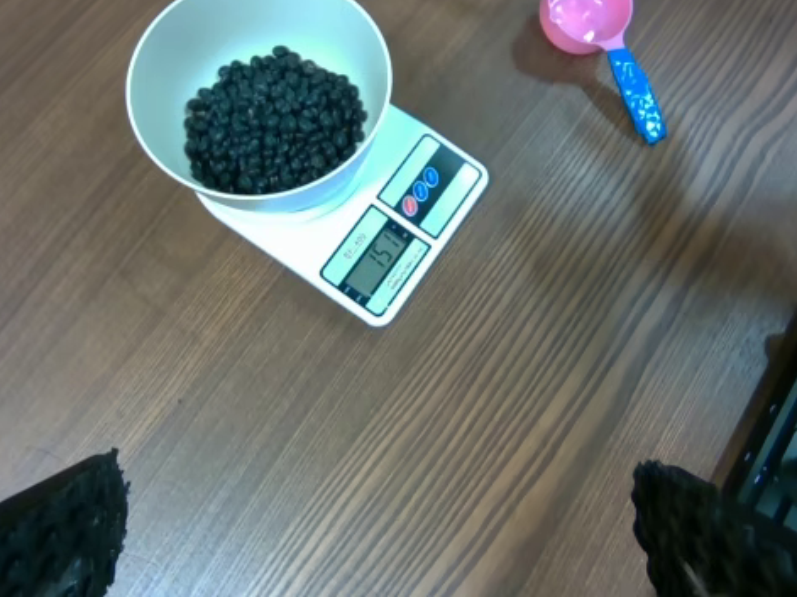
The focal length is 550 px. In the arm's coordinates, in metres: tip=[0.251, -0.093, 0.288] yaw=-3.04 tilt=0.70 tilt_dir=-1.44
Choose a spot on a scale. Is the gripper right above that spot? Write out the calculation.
Scale: pixel (362, 244)
Spot straight below the gripper: (400, 446)
Error right in the picture ≈ -0.028 m
Error up in the picture ≈ 0.144 m
Picture right, in the arm's axes = (cos(yaw), sin(yaw)) = (cos(-3.04), sin(-3.04)) = (-0.995, -0.101)
Picture up, in the arm's axes = (-sin(yaw), cos(yaw)) = (0.101, -0.995)
Move = error right × picture right + error up × picture up = -0.028 × (-0.995, -0.101) + 0.144 × (0.101, -0.995) = (0.042, -0.140) m
Goal = tip + move = (0.251, -0.093) + (0.042, -0.140) = (0.293, -0.233) m
Length of the move = √(0.042² + (-0.140)²) = 0.146 m
Lined up (within 0.02 m)? 0.146 ≥ 0.02, so no
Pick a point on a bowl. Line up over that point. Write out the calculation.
Bowl: pixel (224, 24)
Spot straight below the gripper: (400, 446)
Error right in the picture ≈ -0.126 m
Error up in the picture ≈ 0.288 m
Picture right, in the arm's axes = (cos(yaw), sin(yaw)) = (cos(-3.04), sin(-3.04)) = (-0.995, -0.101)
Picture up, in the arm's axes = (-sin(yaw), cos(yaw)) = (0.101, -0.995)
Move = error right × picture right + error up × picture up = -0.126 × (-0.995, -0.101) + 0.288 × (0.101, -0.995) = (0.154, -0.274) m
Goal = tip + move = (0.251, -0.093) + (0.154, -0.274) = (0.405, -0.367) m
Length of the move = √(0.154² + (-0.274)²) = 0.314 m
Lined up to begin with (within 0.02 m)? 0.314 ≥ 0.02, so no
